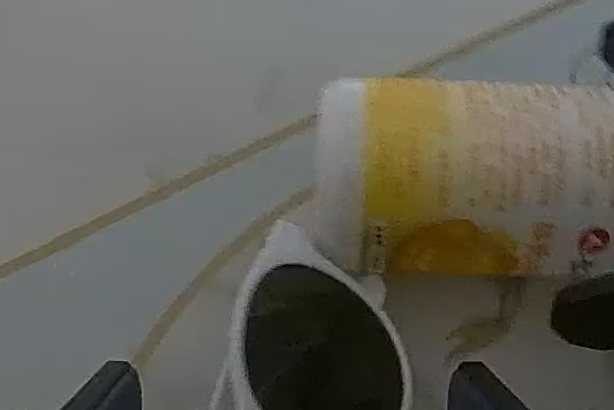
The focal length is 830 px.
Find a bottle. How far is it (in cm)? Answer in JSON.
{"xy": [502, 180], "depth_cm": 16.9}
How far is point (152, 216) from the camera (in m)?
0.214
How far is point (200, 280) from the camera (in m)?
0.203
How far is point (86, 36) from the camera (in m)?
0.254
